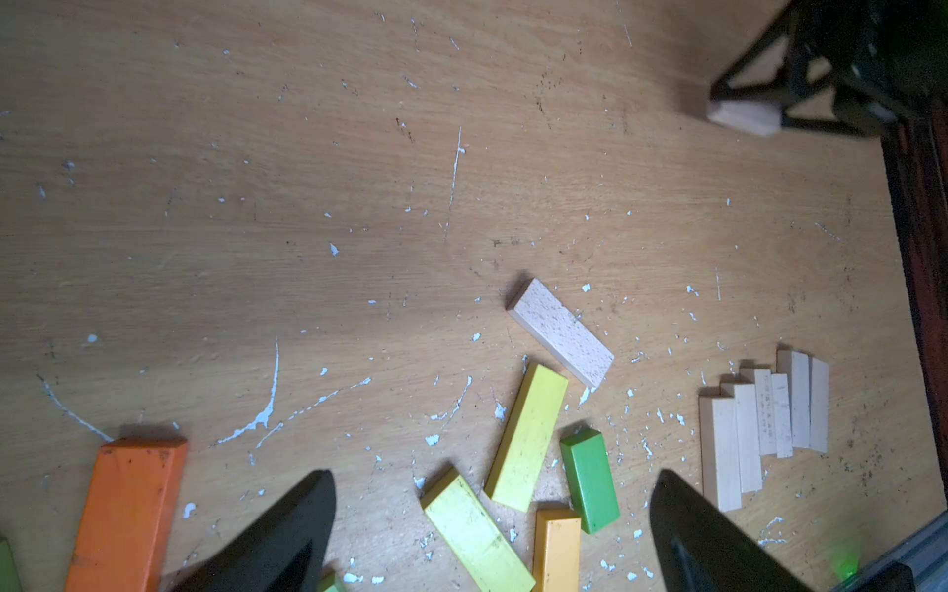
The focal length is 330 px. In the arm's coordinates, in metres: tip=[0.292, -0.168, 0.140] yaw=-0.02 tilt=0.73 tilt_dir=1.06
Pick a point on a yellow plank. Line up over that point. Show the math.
Yellow plank: pixel (558, 523)
Going straight down, the gripper lands at: (406, 414)
Gap right in the image ≈ 0.102 m
Gap up in the image ≈ -0.073 m
Image right, in the arm's axes = (cos(yaw), sin(yaw)) = (cos(-0.02), sin(-0.02)) = (1.000, -0.020)
Image up, in the arm's axes = (-sin(yaw), cos(yaw)) = (0.020, 1.000)
Move = gap right × image right + gap up × image up = 0.102 × (1.000, -0.020) + (-0.073) × (0.020, 1.000) = (0.101, -0.075) m
New position = tip + move = (0.292, -0.168) + (0.101, -0.075) = (0.393, -0.243) m
Length of the move = √(0.101² + (-0.075)²) = 0.126 m
Already lined up (within 0.02 m)? 0.126 ≥ 0.02, so no
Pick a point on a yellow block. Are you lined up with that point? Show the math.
Yellow block: pixel (525, 442)
Going straight down, the gripper lands at: (406, 414)
Gap right in the image ≈ 0.078 m
Gap up in the image ≈ -0.021 m
Image right, in the arm's axes = (cos(yaw), sin(yaw)) = (cos(-0.02), sin(-0.02)) = (1.000, -0.020)
Image up, in the arm's axes = (-sin(yaw), cos(yaw)) = (0.020, 1.000)
Move = gap right × image right + gap up × image up = 0.078 × (1.000, -0.020) + (-0.021) × (0.020, 1.000) = (0.078, -0.023) m
New position = tip + move = (0.292, -0.168) + (0.078, -0.023) = (0.370, -0.191) m
Length of the move = √(0.078² + (-0.023)²) = 0.081 m
Lined up (within 0.02 m)? 0.081 ≥ 0.02, so no
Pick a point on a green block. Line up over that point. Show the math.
Green block: pixel (584, 447)
Going straight down, the gripper lands at: (406, 414)
Gap right in the image ≈ 0.127 m
Gap up in the image ≈ -0.027 m
Image right, in the arm's axes = (cos(yaw), sin(yaw)) = (cos(-0.02), sin(-0.02)) = (1.000, -0.020)
Image up, in the arm's axes = (-sin(yaw), cos(yaw)) = (0.020, 1.000)
Move = gap right × image right + gap up × image up = 0.127 × (1.000, -0.020) + (-0.027) × (0.020, 1.000) = (0.126, -0.030) m
New position = tip + move = (0.292, -0.168) + (0.126, -0.030) = (0.418, -0.198) m
Length of the move = √(0.126² + (-0.030)²) = 0.130 m
Already lined up (within 0.02 m)? 0.130 ≥ 0.02, so no
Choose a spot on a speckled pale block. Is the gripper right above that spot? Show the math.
Speckled pale block: pixel (538, 311)
Going straight down, the gripper lands at: (406, 414)
Gap right in the image ≈ 0.090 m
Gap up in the image ≈ 0.064 m
Image right, in the arm's axes = (cos(yaw), sin(yaw)) = (cos(-0.02), sin(-0.02)) = (1.000, -0.020)
Image up, in the arm's axes = (-sin(yaw), cos(yaw)) = (0.020, 1.000)
Move = gap right × image right + gap up × image up = 0.090 × (1.000, -0.020) + 0.064 × (0.020, 1.000) = (0.091, 0.062) m
New position = tip + move = (0.292, -0.168) + (0.091, 0.062) = (0.383, -0.106) m
Length of the move = √(0.091² + 0.062²) = 0.110 m
Lined up (within 0.02 m)? 0.110 ≥ 0.02, so no
